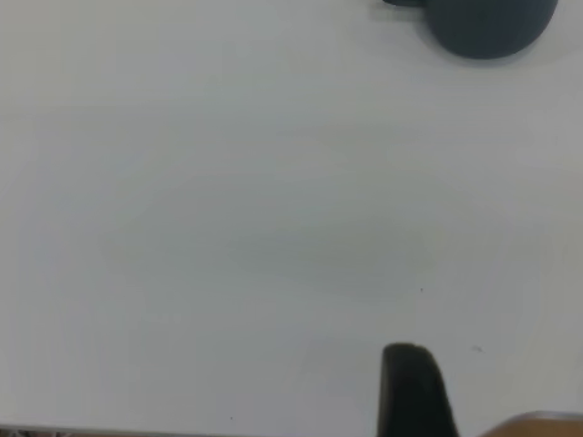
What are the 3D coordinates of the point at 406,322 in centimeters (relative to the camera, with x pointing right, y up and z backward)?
(7.0, -6.3, -46.4)

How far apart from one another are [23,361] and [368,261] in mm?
218

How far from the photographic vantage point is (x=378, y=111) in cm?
53.5

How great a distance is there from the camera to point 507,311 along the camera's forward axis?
1.528 feet

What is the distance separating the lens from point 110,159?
1.710ft

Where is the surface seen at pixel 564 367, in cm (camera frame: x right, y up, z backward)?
(15.9, -8.7, -44.9)

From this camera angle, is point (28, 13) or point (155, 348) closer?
point (155, 348)

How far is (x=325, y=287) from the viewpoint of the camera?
47.5 cm

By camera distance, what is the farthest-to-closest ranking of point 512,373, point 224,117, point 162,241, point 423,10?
1. point 423,10
2. point 224,117
3. point 162,241
4. point 512,373

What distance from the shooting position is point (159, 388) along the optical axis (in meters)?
0.447

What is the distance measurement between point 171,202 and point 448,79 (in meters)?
0.215

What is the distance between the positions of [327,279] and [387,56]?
0.594 feet

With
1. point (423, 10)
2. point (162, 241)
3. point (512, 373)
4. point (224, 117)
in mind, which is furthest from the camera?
point (423, 10)

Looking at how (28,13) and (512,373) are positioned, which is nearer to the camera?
(512,373)

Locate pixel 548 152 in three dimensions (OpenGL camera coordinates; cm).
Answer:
(17.2, 4.4, -51.7)

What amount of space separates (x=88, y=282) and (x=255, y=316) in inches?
4.25

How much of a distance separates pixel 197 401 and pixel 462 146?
24.3 centimetres

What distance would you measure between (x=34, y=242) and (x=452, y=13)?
316 mm

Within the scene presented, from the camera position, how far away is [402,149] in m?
0.521

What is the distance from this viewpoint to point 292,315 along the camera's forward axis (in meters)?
0.467

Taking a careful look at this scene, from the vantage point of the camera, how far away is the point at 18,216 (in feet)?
1.646

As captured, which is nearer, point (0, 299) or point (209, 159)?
point (0, 299)

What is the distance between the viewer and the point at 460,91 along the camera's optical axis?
0.541m
